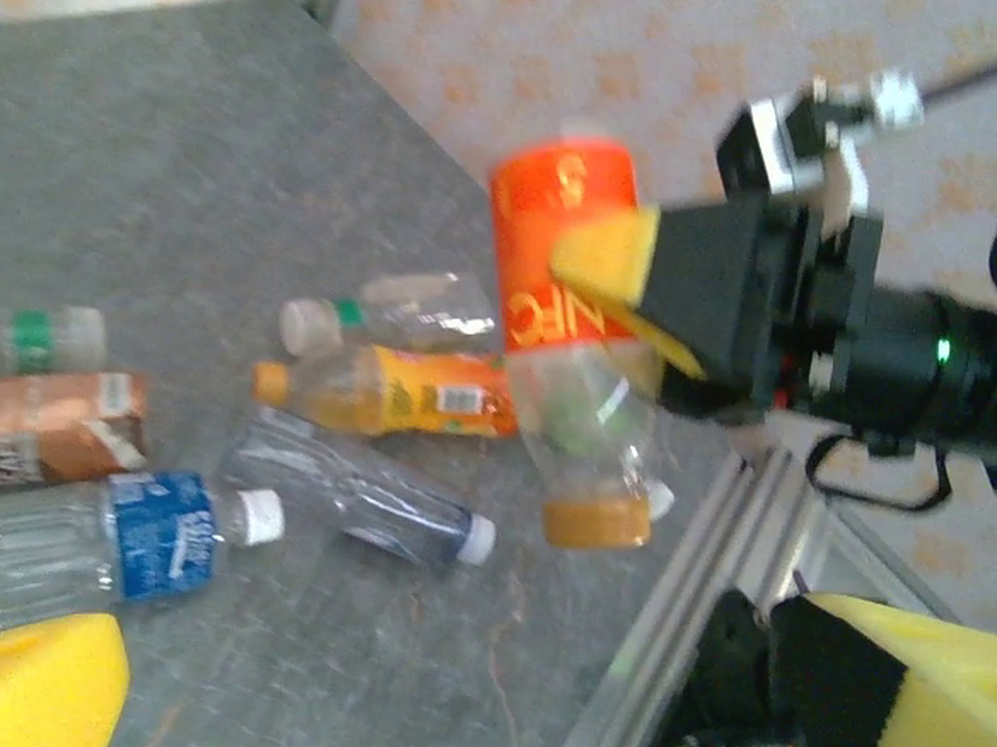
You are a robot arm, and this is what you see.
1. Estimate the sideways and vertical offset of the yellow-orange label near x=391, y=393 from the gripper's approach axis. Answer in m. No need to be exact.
0.04 m to the left, 0.13 m down.
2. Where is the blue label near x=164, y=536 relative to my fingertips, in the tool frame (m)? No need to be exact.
0.14 m to the left, 0.15 m down, 0.20 m forward.
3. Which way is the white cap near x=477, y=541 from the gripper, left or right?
Right.
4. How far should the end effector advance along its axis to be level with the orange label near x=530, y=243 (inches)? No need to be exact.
7 in.
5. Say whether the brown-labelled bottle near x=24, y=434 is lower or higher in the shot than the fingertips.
Higher.
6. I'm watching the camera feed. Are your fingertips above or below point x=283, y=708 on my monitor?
Above.
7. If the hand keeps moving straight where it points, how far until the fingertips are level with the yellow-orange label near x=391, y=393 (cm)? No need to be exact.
33 cm.
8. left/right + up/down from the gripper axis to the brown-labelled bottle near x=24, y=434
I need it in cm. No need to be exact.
22 cm to the left, 10 cm down.
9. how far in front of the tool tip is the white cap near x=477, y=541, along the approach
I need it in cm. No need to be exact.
28 cm.
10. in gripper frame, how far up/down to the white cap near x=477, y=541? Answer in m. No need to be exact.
0.21 m down.
